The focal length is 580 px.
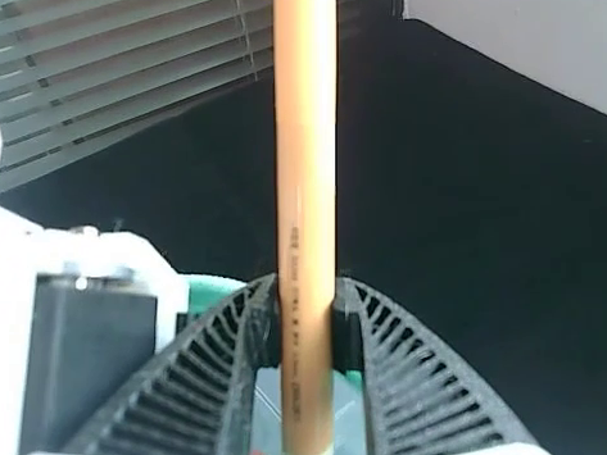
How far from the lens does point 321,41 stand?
121 millimetres

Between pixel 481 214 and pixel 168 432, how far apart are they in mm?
444

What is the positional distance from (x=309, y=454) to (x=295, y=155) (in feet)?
0.229

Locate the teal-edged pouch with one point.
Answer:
[213,289]

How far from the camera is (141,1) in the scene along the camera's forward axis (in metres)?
0.647

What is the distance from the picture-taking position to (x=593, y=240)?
18.19 inches

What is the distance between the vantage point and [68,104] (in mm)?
667

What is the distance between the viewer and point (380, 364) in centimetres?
10.4

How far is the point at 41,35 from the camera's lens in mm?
623

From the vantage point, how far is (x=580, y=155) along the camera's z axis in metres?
0.541

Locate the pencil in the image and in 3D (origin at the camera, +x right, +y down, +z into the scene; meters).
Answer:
(304, 91), at (0.000, -0.029, 0.122)

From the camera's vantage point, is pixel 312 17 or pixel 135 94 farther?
pixel 135 94

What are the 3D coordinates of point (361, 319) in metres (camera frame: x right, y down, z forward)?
(0.012, 0.019, 0.120)

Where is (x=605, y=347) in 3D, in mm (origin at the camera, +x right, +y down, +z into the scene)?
(210, 84, 393)

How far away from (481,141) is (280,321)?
0.489m

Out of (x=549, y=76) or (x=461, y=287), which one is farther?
(x=549, y=76)

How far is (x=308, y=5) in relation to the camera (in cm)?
11.8

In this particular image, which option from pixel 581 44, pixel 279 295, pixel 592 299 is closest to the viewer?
pixel 279 295

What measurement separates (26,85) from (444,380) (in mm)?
656
